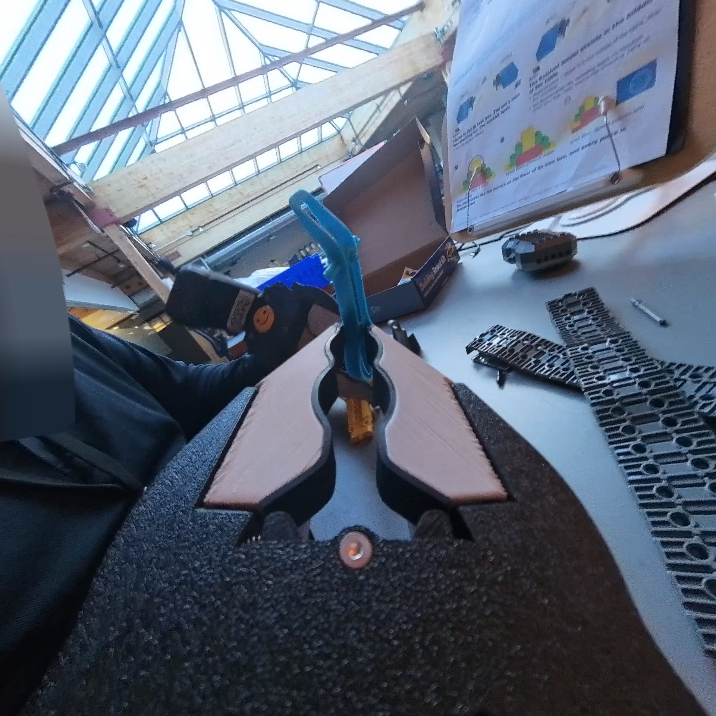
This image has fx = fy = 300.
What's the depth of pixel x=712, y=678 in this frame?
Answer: approx. 0.090m
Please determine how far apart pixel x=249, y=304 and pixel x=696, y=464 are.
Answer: approx. 0.308m
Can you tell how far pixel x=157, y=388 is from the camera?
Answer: approx. 0.418m
